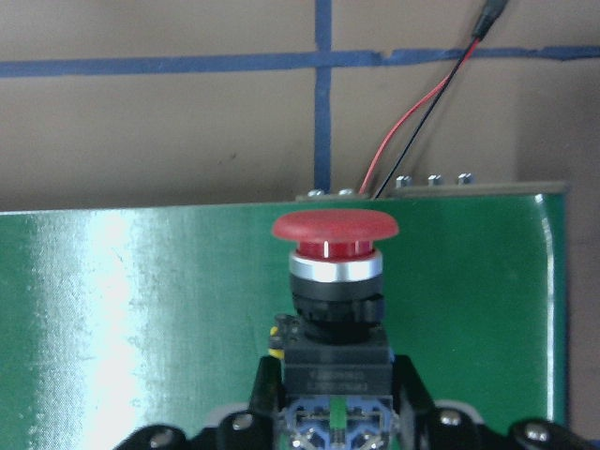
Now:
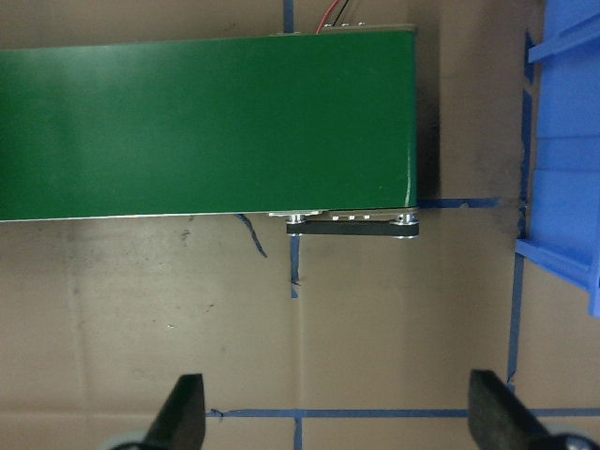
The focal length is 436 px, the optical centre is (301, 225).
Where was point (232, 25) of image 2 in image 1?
[228, 157]
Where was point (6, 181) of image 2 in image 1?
out of view
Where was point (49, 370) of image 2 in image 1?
out of view
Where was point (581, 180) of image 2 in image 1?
out of view
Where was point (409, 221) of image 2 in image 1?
out of view
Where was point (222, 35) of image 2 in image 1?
[213, 172]
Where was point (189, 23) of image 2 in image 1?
[161, 154]
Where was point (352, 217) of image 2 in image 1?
out of view
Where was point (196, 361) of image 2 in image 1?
out of view
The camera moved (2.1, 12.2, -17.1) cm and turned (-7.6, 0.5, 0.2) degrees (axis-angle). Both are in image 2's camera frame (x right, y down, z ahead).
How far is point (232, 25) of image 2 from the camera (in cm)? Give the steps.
Match in image 1: (228, 157)
Lens distortion: small
With the camera's turn undone = (228, 157) rotated by (7.6, -0.5, -0.2) degrees = (221, 96)
Parallax in y = 96 - 25 = 71 px
Pixels from centre = 96 - 225 = -129 px
Depth = (focal length * move down - pixels from centre * move ahead) / parallax = (436 * 12.2 - (-129) * (-17.1)) / 71 = (5319.2 - 2205.9) / 71 = 3113.3 / 71 = 43.8 cm
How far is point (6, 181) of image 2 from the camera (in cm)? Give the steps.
Match in image 1: out of view, so can't triangulate
Depth: about 39.6 cm
